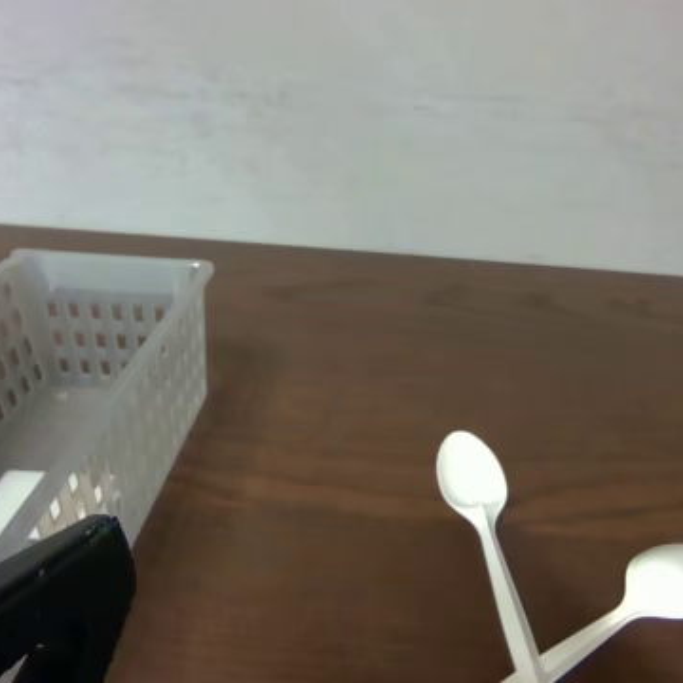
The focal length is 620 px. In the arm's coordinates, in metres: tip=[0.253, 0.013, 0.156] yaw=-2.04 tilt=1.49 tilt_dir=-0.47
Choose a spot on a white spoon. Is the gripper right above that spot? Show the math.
White spoon: pixel (471, 475)
Spot straight below the gripper: below the picture
Offset right in the picture ≈ 0.040 m
Offset up in the picture ≈ 0.204 m
Picture right, in the arm's axes = (cos(yaw), sin(yaw)) = (cos(-2.04), sin(-2.04)) = (-0.452, -0.892)
Picture up, in the arm's axes = (-sin(yaw), cos(yaw)) = (0.892, -0.452)
Move = offset right * picture right + offset up * picture up = 0.040 * (-0.452, -0.892) + 0.204 * (0.892, -0.452) = (0.164, -0.128) m
Goal = tip + move = (0.253, 0.013) + (0.164, -0.128) = (0.417, -0.115) m
Distance to move = sqrt(0.164^2 + (-0.128)^2) = 0.208 m
Lined up (within 0.02 m)? 0.208 >= 0.02, so no
